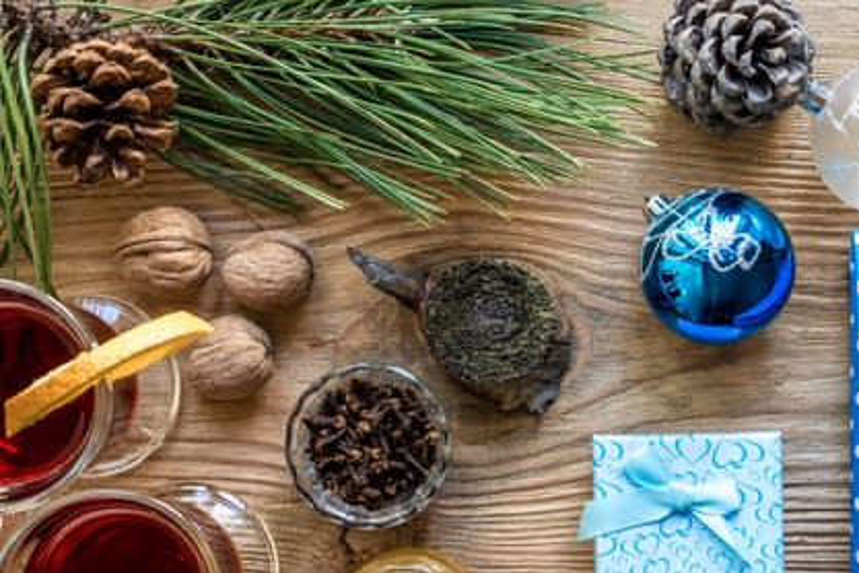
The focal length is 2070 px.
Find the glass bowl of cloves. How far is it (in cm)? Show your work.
Position in the image: (367, 446)
Endpoints: (334, 369), (400, 522)
Size in the image = sqrt((400 - 334)**2 + (522 - 369)**2) = 167 px
Real size ~ 6.7 cm
Depth = focal length * real size / size in the image = 2070 * 6.7 / 167 = 83.0 cm
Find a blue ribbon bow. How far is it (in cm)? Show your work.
Position in the image: (664, 501)
Endpoints: (588, 501), (738, 508)
Size in the image = sqrt((738 - 588)**2 + (508 - 501)**2) = 150 px
Real size ~ 6.2 cm
Depth = focal length * real size / size in the image = 2070 * 6.2 / 150 = 85.6 cm
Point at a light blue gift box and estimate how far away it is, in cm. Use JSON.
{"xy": [689, 555], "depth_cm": 85.0}
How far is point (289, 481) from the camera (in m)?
0.870
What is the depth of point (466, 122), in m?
0.847
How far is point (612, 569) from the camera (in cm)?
84.8
